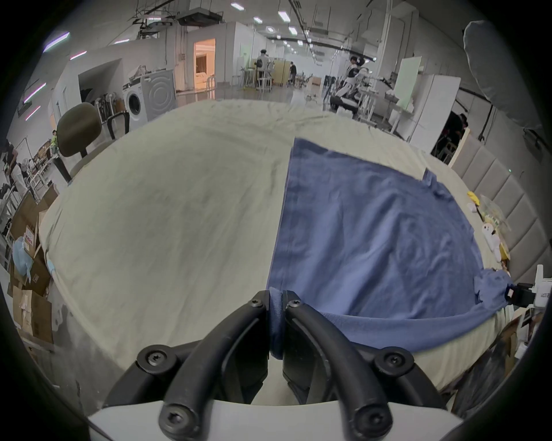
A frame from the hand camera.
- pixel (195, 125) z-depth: 474 millimeters
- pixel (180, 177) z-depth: 277 millimeters
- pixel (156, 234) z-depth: 195 millimeters
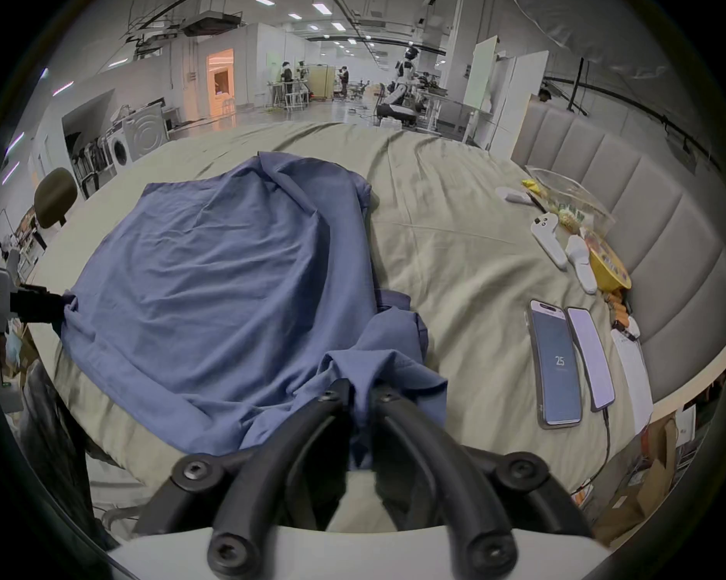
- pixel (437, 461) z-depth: 49 millimeters
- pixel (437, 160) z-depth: 529 millimeters
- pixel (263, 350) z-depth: 170 millimeters
